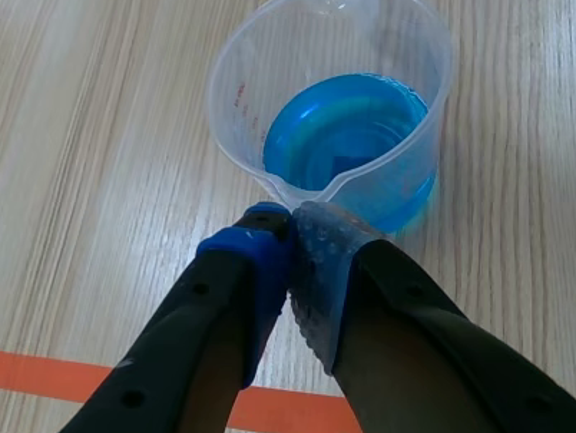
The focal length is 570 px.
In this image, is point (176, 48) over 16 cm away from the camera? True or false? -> True.
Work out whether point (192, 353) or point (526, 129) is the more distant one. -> Point (526, 129).
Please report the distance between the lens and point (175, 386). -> 6.8 cm.
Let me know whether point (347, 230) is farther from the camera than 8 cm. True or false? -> True.
